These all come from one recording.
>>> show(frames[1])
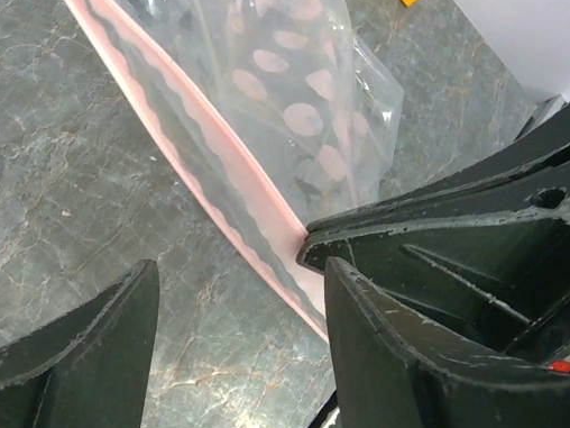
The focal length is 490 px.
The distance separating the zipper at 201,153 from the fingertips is four centimetres.
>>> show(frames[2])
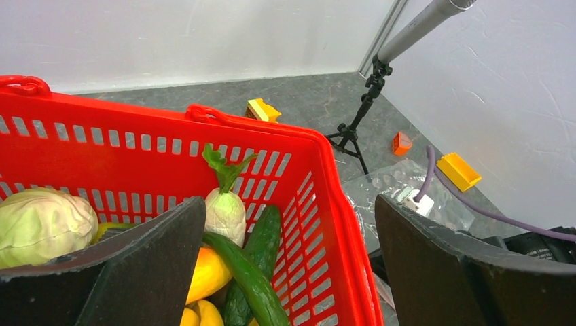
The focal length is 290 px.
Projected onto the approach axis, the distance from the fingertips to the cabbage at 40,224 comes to six centimetres.
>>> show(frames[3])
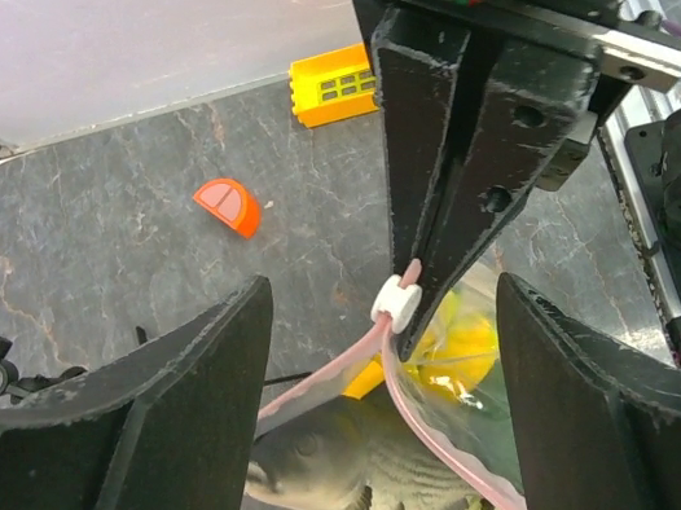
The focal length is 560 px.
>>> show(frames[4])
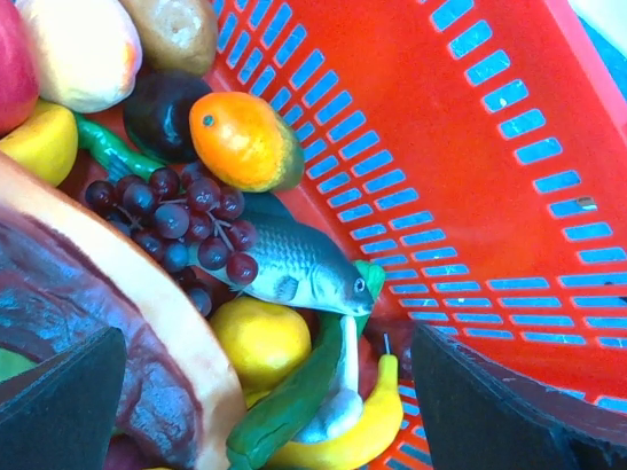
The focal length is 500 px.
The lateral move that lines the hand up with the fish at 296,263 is two centimetres to the right.
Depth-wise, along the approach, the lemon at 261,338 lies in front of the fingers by nine centimetres.
